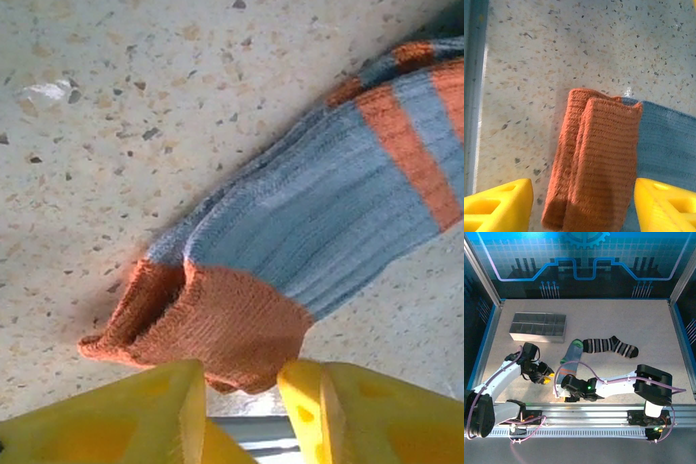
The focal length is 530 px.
**Question:** Relative to the hand, does the cuff at <208, 323> fall on the left or right?
**Answer:** Left

**Question:** How much approach distance remains between the fingertips and the cuff at <208, 323> (centimetres)? Roughly is fine.
**Answer:** About 6 cm

